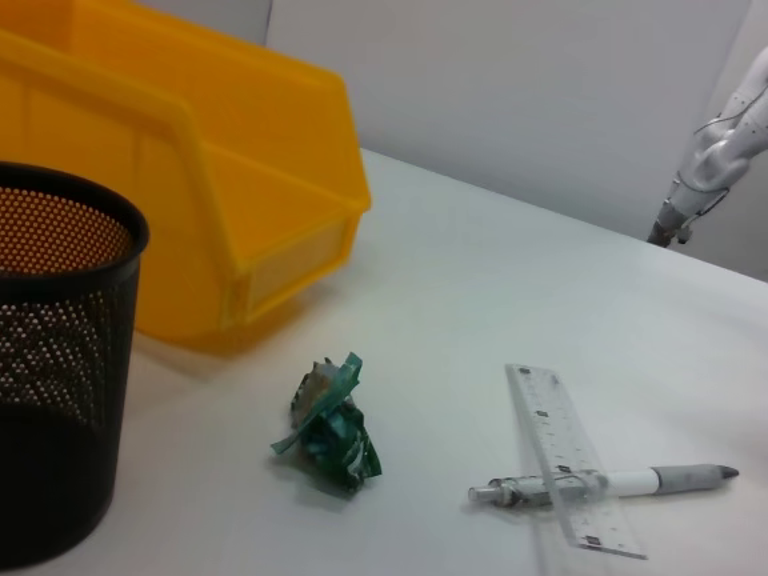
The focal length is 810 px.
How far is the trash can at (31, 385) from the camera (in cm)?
26.4
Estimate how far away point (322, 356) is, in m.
0.417
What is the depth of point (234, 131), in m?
0.466
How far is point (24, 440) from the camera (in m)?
0.236
